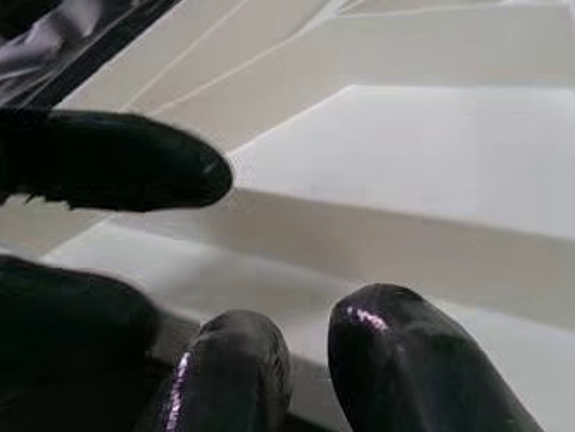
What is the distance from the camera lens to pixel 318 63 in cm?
27.9

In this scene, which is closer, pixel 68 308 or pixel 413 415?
pixel 413 415

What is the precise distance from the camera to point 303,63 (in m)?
0.279

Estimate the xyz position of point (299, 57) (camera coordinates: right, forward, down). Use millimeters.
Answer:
(4, 278, -61)

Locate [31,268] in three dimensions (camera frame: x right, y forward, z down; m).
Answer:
(-0.050, 0.135, 0.010)

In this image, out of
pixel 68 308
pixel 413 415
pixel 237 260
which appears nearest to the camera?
pixel 413 415

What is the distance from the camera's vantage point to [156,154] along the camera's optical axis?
18.9 cm

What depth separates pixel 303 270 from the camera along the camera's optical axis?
0.197m

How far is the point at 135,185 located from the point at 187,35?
151 millimetres

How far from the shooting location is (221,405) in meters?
0.068

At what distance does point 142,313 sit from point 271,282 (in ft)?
0.213

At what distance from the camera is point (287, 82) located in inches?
11.06

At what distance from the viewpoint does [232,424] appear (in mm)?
66

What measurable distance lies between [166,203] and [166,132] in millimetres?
19

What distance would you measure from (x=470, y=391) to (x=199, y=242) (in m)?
0.162

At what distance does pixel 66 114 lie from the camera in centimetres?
19.3

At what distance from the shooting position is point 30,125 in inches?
7.56

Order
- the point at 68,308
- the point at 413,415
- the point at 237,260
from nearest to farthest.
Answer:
the point at 413,415 → the point at 68,308 → the point at 237,260

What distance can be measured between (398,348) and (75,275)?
0.264 feet

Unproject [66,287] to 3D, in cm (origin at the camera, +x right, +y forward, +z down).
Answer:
(-4.3, 13.3, 1.4)

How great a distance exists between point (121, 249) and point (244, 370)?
170 mm

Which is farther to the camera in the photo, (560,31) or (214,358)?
(560,31)
